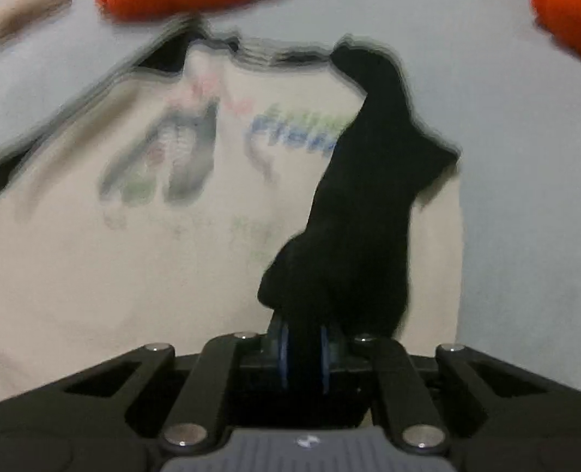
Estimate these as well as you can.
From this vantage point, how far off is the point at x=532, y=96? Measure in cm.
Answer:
It's 36.4 centimetres away.
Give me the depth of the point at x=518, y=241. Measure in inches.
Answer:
About 9.6 inches.
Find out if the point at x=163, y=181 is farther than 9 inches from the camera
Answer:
Yes.
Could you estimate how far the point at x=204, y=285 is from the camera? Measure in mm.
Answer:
239 millimetres.
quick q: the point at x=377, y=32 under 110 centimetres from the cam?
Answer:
Yes.
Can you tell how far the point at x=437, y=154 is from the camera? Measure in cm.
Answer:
28.9 centimetres.
